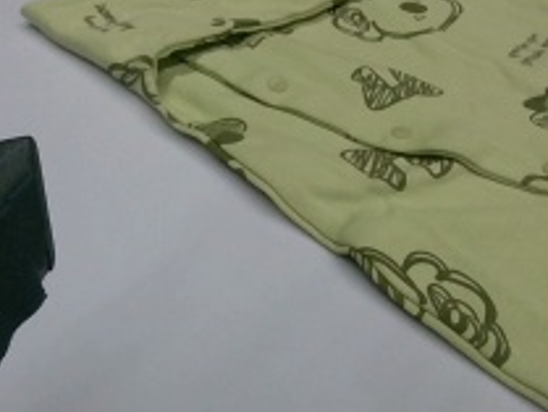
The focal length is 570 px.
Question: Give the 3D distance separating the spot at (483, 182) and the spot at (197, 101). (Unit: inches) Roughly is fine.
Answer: around 5 in

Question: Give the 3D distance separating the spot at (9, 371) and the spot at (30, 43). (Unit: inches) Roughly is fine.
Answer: around 8 in

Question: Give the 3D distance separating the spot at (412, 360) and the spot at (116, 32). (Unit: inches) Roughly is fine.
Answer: around 8 in

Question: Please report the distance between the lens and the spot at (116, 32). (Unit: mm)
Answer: around 279 mm

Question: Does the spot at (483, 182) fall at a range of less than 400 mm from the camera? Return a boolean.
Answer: true

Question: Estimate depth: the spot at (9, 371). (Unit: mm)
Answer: around 165 mm

